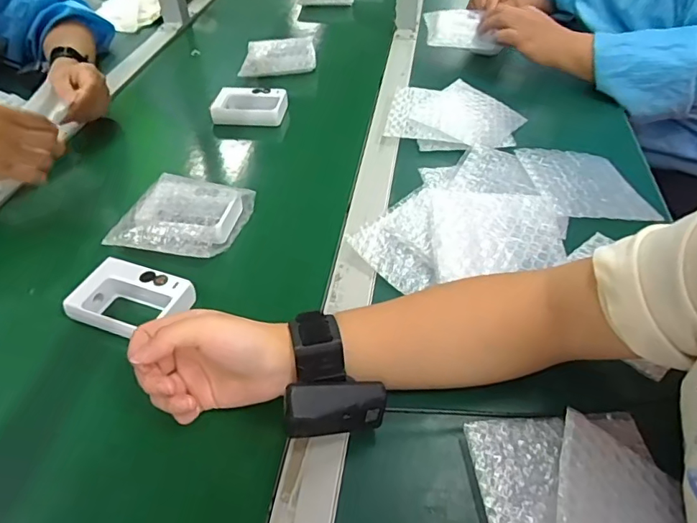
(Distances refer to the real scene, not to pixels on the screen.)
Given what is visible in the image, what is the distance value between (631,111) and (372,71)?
1.736 feet

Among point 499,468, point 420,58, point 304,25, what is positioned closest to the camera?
point 499,468

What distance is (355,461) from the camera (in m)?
0.358

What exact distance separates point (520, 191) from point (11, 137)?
19.99 inches

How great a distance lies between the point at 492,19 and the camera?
0.691 meters

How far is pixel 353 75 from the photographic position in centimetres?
102.8

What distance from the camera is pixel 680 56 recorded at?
0.619m

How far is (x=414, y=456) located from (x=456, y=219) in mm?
216

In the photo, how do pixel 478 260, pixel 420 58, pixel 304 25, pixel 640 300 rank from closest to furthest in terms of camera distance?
pixel 640 300 → pixel 478 260 → pixel 420 58 → pixel 304 25

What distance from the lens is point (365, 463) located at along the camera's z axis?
358 mm

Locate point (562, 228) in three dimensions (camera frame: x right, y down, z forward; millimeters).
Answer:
(210, -32, 487)

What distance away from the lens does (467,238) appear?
45.5 cm

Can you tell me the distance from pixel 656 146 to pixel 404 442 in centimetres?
66.5

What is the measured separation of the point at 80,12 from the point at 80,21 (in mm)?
18

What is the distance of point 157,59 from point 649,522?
941 millimetres

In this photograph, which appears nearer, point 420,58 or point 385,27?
point 420,58

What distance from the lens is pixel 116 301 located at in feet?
1.523

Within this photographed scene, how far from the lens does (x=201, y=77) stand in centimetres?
95.4

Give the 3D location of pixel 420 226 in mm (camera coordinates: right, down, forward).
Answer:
(70, -34, 484)

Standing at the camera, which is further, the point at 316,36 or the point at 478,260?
the point at 316,36

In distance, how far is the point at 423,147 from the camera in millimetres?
608

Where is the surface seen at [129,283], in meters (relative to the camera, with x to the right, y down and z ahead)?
(-0.198, 0.020, 0.448)

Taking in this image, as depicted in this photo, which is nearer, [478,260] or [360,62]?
[478,260]
